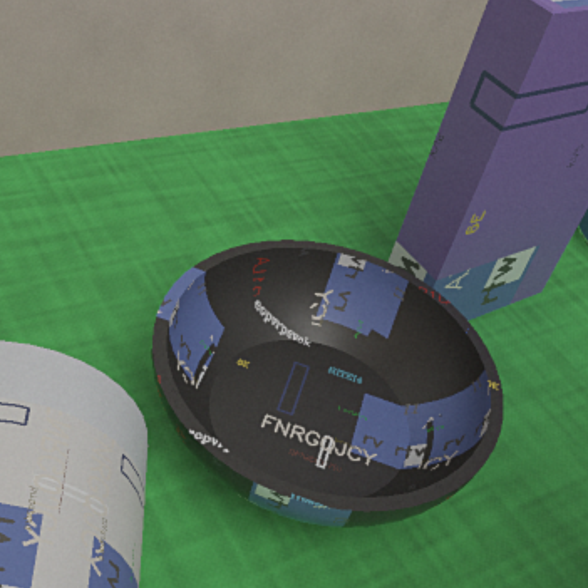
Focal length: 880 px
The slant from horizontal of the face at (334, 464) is 0 degrees.
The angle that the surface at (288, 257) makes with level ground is 80 degrees.
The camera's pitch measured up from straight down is 49 degrees.
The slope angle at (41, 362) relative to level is 13 degrees.
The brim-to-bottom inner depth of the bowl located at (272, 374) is 2.6 cm.
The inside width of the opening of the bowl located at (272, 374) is 9.2 cm.
